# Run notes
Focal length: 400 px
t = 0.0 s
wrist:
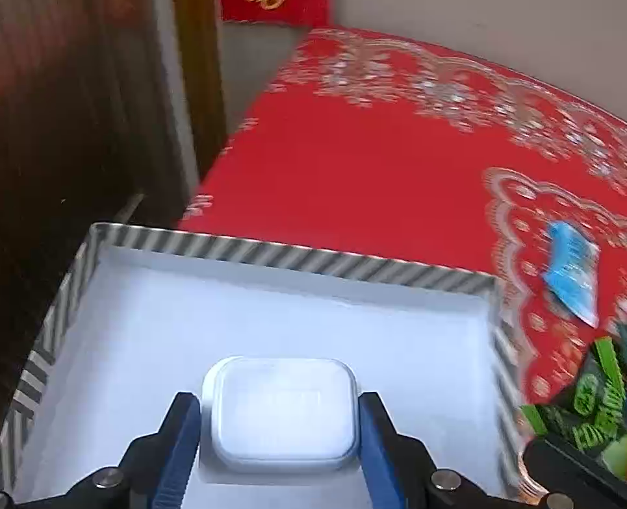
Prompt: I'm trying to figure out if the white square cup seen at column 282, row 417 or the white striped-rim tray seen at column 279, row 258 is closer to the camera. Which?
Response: white square cup

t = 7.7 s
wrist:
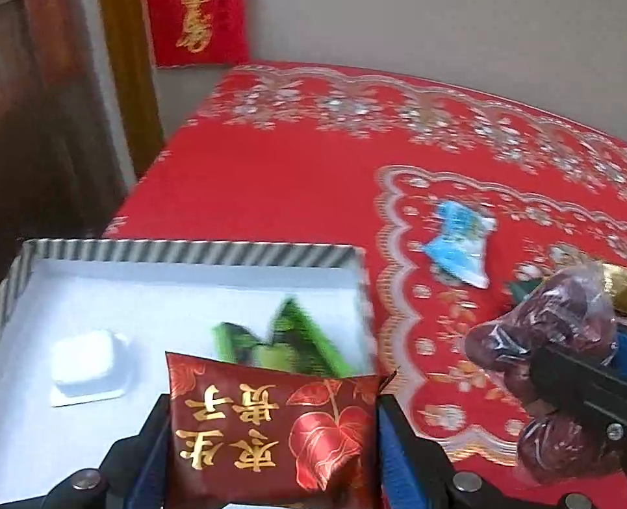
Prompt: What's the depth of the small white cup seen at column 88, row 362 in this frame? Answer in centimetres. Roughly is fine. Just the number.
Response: 18

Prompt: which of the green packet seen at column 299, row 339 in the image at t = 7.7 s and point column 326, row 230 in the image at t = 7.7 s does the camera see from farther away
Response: point column 326, row 230 in the image at t = 7.7 s

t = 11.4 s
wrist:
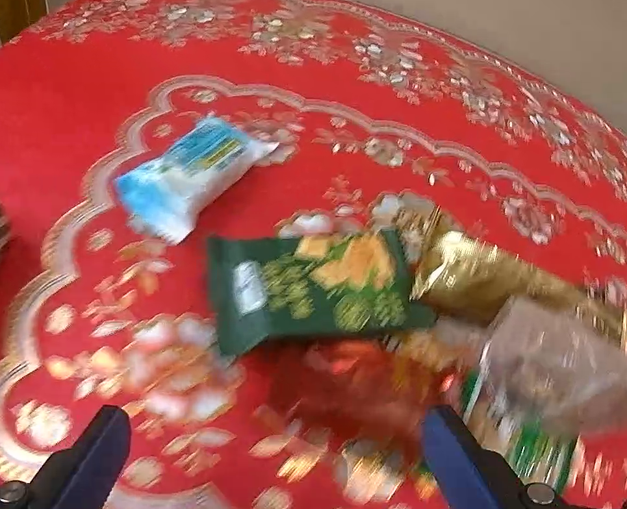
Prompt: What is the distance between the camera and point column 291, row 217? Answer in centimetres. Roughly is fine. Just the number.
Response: 21

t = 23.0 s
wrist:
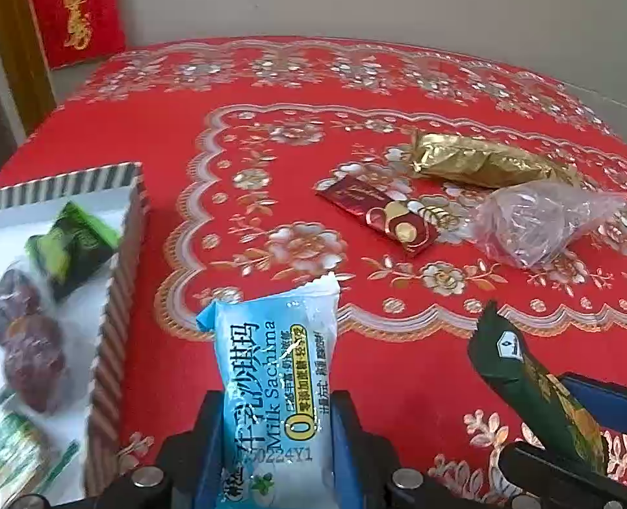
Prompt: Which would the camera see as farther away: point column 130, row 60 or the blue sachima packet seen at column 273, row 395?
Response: point column 130, row 60

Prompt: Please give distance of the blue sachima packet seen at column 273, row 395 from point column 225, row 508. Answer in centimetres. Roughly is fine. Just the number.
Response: 3

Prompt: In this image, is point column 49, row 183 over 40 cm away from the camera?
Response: nope

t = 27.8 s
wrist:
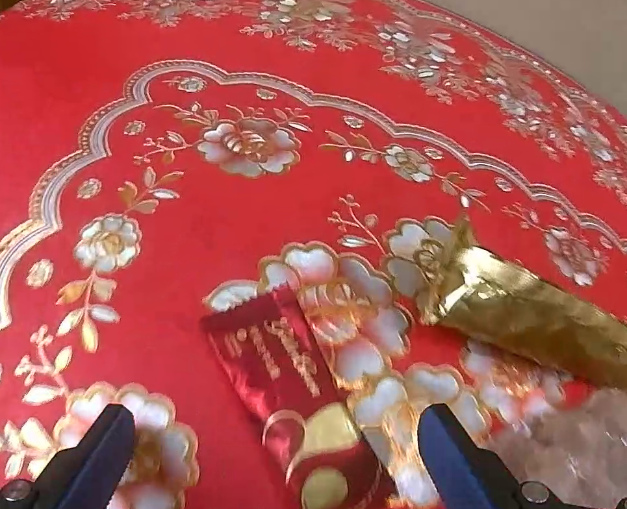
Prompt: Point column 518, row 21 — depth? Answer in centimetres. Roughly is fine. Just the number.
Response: 40

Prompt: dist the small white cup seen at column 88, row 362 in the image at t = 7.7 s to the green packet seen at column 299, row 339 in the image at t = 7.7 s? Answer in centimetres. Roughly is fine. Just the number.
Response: 11

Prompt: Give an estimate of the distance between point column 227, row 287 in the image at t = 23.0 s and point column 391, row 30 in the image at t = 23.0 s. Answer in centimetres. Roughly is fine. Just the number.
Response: 60

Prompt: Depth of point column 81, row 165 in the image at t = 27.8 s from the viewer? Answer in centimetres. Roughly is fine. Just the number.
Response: 16

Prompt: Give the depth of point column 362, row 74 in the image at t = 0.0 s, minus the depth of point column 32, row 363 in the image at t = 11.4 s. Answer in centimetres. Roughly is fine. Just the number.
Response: 28

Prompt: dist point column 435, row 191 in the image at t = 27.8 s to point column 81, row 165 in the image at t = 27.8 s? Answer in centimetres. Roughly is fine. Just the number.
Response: 17

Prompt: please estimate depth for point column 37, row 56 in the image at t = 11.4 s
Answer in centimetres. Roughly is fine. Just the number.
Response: 26

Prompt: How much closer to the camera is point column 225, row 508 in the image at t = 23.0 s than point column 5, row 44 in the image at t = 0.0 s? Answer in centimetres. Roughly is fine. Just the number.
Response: 15

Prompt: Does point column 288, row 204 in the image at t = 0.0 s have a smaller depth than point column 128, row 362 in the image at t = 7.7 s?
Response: nope

